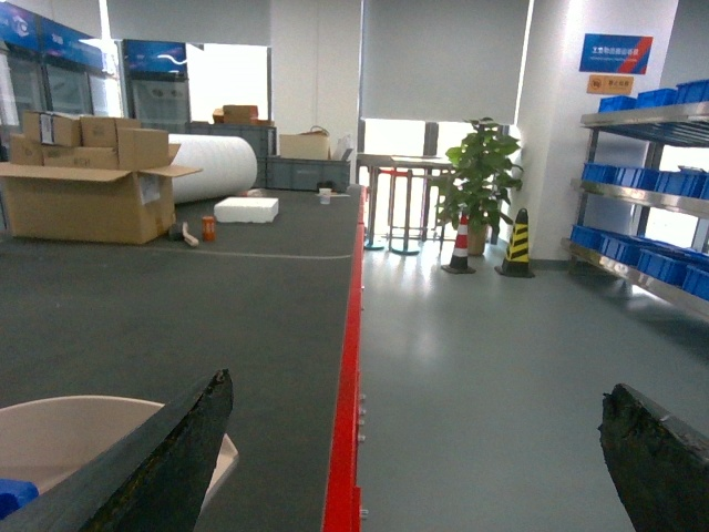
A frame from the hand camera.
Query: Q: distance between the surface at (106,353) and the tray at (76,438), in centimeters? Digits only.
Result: 51.3
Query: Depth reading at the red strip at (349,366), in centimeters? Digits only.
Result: 79.7
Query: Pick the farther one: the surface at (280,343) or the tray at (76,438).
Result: surface at (280,343)
